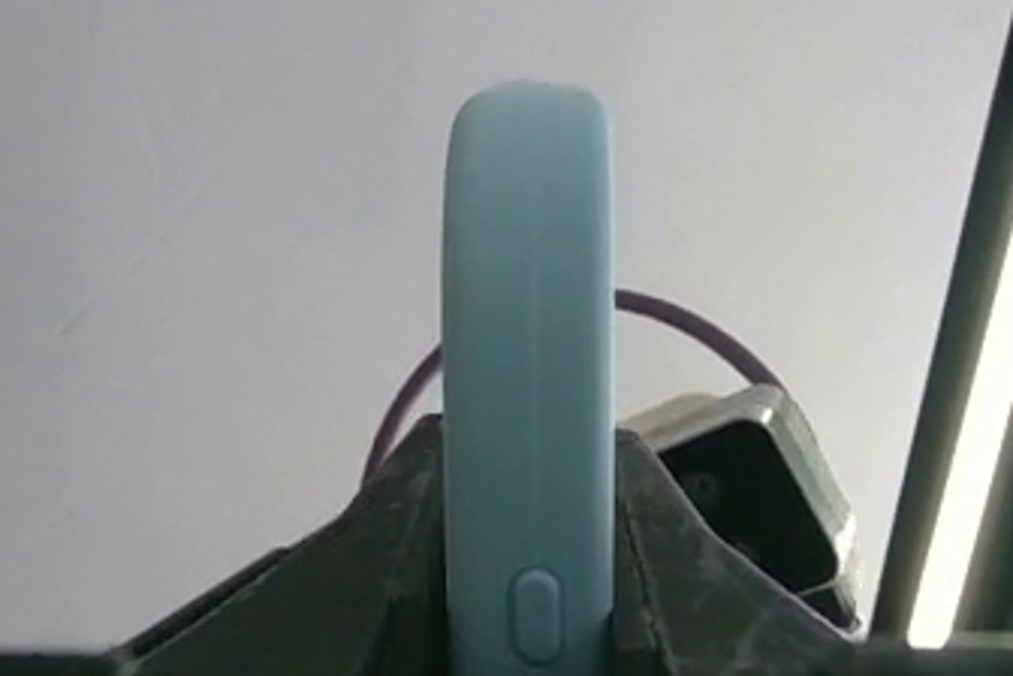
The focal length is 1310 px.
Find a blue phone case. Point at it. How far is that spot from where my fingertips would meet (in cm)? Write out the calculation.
Where the fingertips would meet: pixel (515, 439), depth ~ 14.9 cm
Blue phone case: pixel (529, 161), depth ~ 9.9 cm
Forward = object depth - fingertip depth = 9.9 - 14.9 = -5.0 cm
Right of the fingertips ~ 0.2 cm
Down from the fingertips ~ -2.7 cm
Straight-line distance = sqrt(forward**2 + right**2 + down**2) = sqrt((-5.0)**2 + 0.2**2 + (-2.7)**2) = 5.7 cm
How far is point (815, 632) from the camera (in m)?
0.083
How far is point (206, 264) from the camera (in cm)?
78.6
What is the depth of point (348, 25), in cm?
77.3
